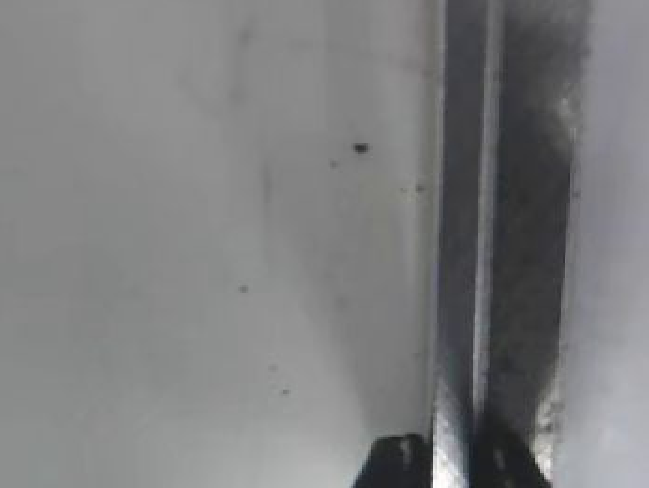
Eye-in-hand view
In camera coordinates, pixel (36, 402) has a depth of 126 millimetres.
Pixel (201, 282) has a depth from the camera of 118 millimetres.
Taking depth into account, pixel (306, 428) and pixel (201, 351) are 17 millimetres apart.
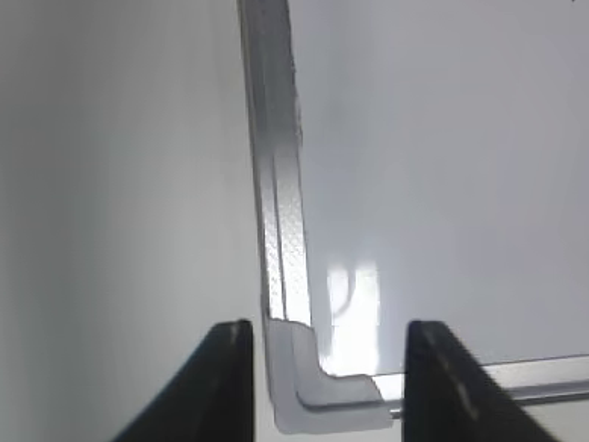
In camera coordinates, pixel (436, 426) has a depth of 96 millimetres.
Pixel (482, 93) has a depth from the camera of 302 millimetres.
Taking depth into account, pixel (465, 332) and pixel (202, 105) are 143 millimetres apart.
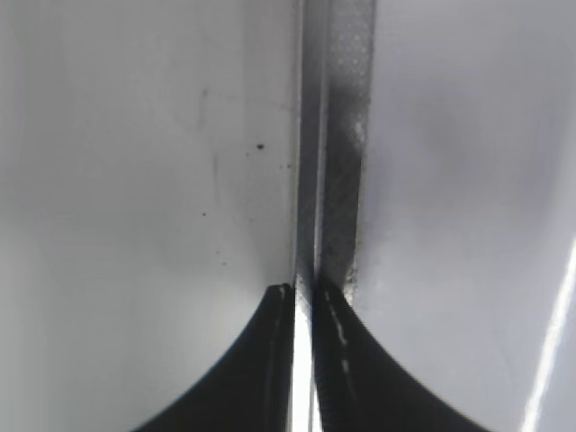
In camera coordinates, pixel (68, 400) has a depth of 132 millimetres.
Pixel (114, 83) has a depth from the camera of 101 millimetres.
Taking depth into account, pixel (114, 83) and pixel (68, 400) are 94 millimetres apart.
